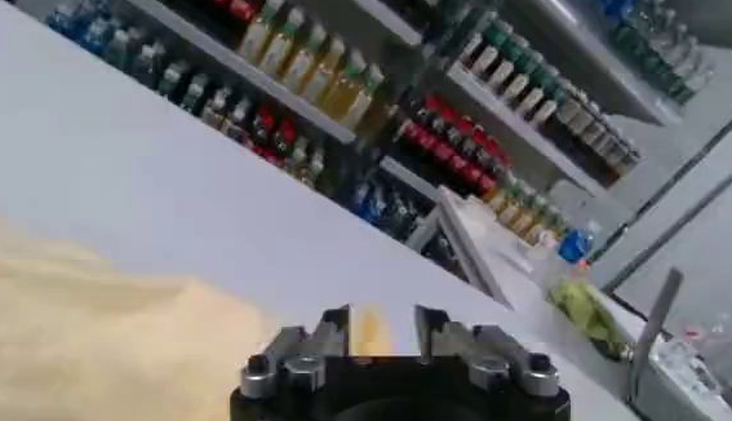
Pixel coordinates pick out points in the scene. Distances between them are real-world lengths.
Say how far point (615, 103) is from point (213, 165). -> About 1.8 m.
Say how far point (404, 163) is from point (586, 335). -> About 0.8 m.
Say how far point (681, 115) is from point (531, 62). -> About 0.7 m.
